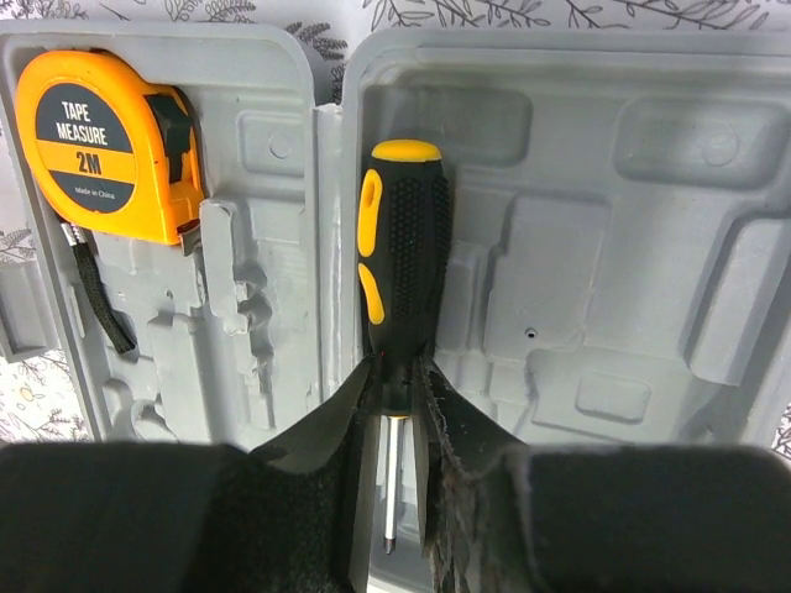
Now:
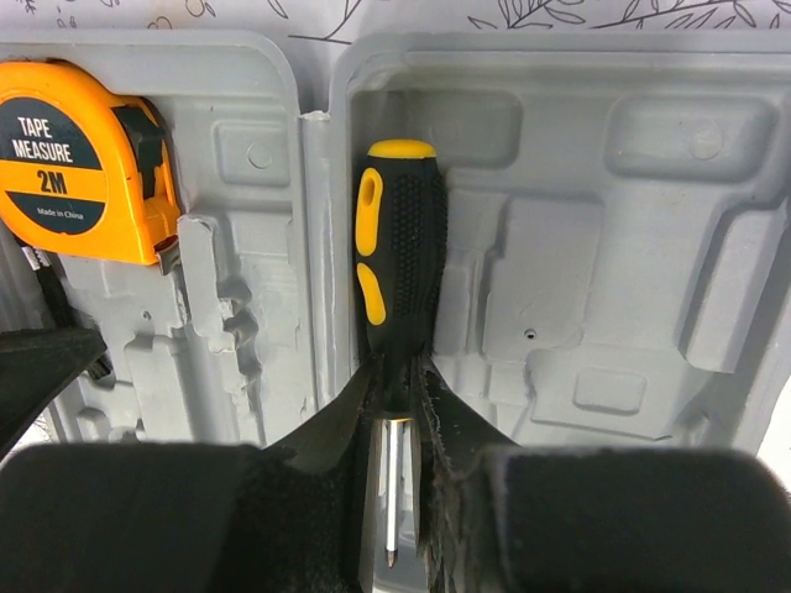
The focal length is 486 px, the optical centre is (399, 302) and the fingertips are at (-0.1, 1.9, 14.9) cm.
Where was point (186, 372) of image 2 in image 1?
[202, 351]
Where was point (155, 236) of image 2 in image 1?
[178, 218]
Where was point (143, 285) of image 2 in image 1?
[167, 265]
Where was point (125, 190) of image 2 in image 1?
[152, 173]
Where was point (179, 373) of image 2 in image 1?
[196, 351]
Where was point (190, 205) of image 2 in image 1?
[214, 191]
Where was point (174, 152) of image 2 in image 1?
[202, 139]
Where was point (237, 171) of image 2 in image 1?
[259, 159]
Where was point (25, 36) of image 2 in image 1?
[73, 27]
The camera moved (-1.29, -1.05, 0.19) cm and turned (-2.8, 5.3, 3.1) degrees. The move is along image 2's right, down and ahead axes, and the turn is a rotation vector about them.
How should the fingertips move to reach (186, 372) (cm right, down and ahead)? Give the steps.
In image 1: (202, 351)
Lens distortion: small
Corrected for the turn = (202, 351) rotated by (2.8, -5.3, -3.1) degrees = (151, 341)
Shift in x = 151 − 186 = -35 px
Pixels from centre = 151 − 399 = -248 px
Depth = (focal length × move right − pixels from centre × move ahead) ÷ shift = (486 × (-1.29) − (-248) × 0.19) ÷ (-35) = (-626.94 − (-47.12)) ÷ (-35) = -579.82 ÷ (-35) = 16.6 cm
Right of the camera = (x − centre x) × depth ÷ focal length = (186 − 399) × 16.6 ÷ 486 = -7.3 cm
Down from the camera = (y − centre y) × depth ÷ focal length = (372 − 302) × 16.6 ÷ 486 = 2.4 cm
From the fingertips = (right, down, depth) − fingertips = (-7.3, 2.4, 16.6) − (-0.1, 1.9, 14.9) = (-7.2, 0.5, 1.7) cm
Would closing now pinch that exact spot? no
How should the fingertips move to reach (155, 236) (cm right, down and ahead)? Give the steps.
In image 1: (178, 218)
Lens distortion: small
Corrected for the turn = (178, 218) rotated by (2.8, -5.3, -3.1) degrees = (114, 203)
Shift in x = 114 − 155 = -41 px
Pixels from centre = 114 − 399 = -285 px
Depth = (focal length × move right − pixels from centre × move ahead) ÷ shift = (486 × (-1.29) − (-285) × 0.19) ÷ (-41) = (-626.94 − (-54.15)) ÷ (-41) = -572.79 ÷ (-41) = 14.0 cm
Right of the camera = (x − centre x) × depth ÷ focal length = (155 − 399) × 14.0 ÷ 486 = -7.0 cm
Down from the camera = (y − centre y) × depth ÷ focal length = (236 − 302) × 14.0 ÷ 486 = -1.9 cm
From the fingertips = (right, down, depth) − fingertips = (-7.0, -1.9, 14.0) − (-0.1, 1.9, 14.9) = (-6.9, -3.8, -0.9) cm
Would closing now pinch that exact spot? no
